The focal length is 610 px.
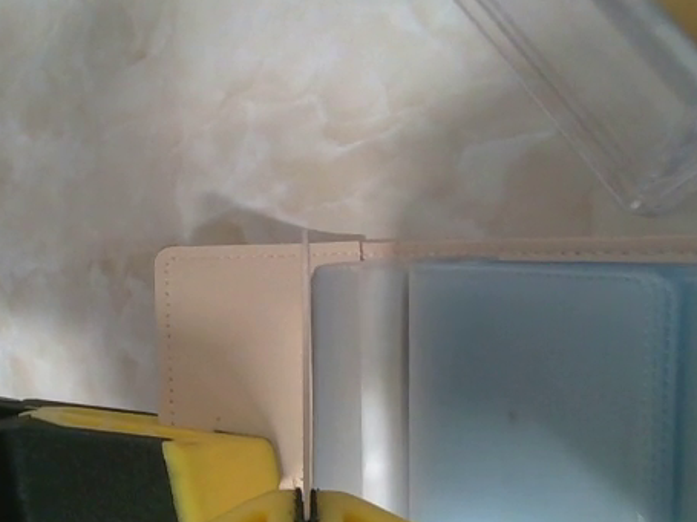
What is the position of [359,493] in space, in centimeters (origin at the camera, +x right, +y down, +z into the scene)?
(0.3, 6.2, 15.7)

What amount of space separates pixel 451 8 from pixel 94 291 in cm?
16.3

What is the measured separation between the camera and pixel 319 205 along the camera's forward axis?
6.55 inches

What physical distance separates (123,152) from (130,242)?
0.106 feet

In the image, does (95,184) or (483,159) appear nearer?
(483,159)

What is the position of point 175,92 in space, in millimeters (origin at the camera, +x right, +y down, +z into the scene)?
(-57, -55, 196)

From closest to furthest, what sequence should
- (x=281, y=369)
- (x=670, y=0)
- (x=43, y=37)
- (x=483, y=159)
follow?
(x=670, y=0), (x=483, y=159), (x=281, y=369), (x=43, y=37)

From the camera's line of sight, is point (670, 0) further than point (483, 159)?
No

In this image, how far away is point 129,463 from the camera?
0.129 metres

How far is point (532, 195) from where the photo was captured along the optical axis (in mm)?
135

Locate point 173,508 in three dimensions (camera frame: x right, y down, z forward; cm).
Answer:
(-4.0, 5.7, 13.1)

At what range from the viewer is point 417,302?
143mm

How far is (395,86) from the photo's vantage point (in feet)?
0.500

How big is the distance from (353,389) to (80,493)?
69 millimetres

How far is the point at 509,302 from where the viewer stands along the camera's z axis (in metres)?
0.133

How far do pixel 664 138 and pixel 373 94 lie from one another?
2.65 inches

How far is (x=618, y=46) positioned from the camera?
0.411 ft

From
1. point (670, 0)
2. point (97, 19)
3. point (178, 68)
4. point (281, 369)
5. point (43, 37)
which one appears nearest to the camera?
point (670, 0)

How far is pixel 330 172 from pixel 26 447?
9.9cm

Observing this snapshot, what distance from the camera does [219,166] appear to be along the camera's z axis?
0.187 m

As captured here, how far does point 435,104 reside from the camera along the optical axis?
0.147 meters

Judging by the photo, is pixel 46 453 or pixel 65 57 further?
pixel 65 57

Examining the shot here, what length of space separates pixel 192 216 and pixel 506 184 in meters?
0.102
